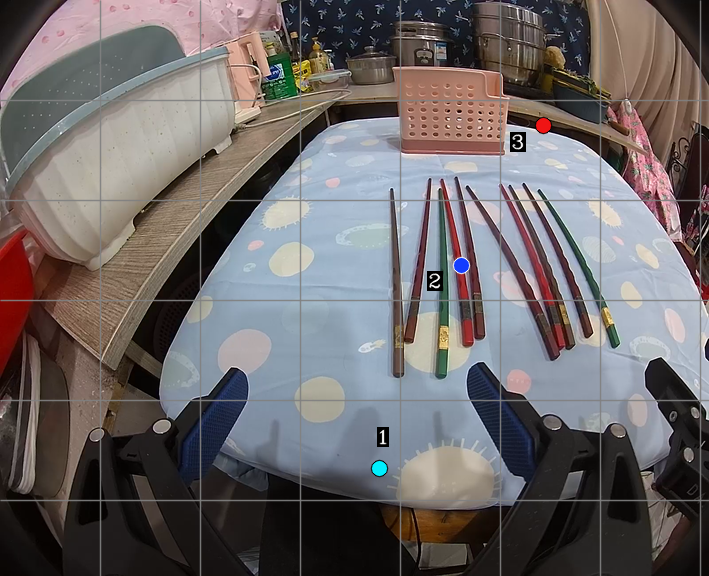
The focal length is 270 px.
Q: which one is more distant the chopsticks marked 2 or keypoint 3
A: The more distant is keypoint 3.
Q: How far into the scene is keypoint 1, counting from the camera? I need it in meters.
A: Approximately 0.140 meters.
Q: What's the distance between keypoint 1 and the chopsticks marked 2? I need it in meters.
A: Close to 0.177 meters.
